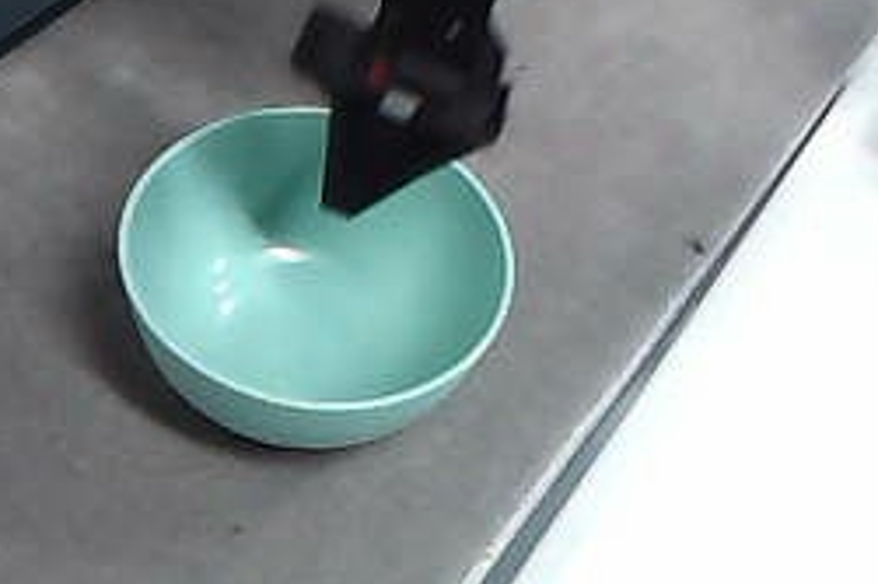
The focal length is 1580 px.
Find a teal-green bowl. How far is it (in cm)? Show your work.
Pixel: (313, 330)
Edge pixels: (122, 211), (484, 352)
Span in the image = √((484 − 122)² + (352 − 211)²) = 388 px
Real span ≈ 12.3 cm
Distance = focal length × real span ÷ span in the image = 1580 × 12.3 ÷ 388 = 50.1 cm
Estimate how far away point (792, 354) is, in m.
0.57
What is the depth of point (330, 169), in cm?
50.6
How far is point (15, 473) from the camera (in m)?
0.47
